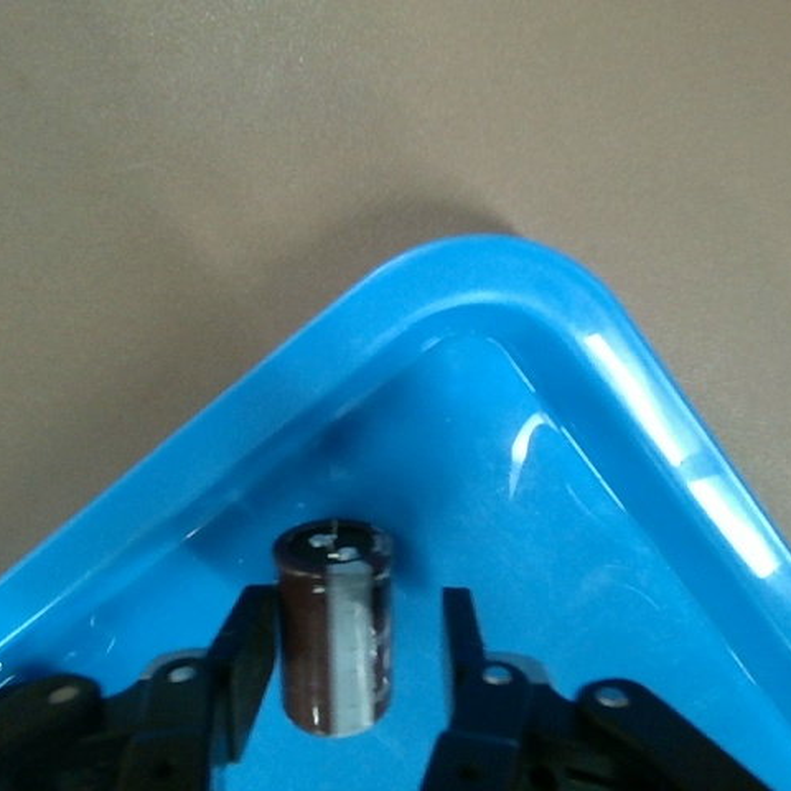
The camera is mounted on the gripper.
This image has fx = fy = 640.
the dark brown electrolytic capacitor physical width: 2.6 centimetres.
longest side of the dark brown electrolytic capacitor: 5.1 centimetres.
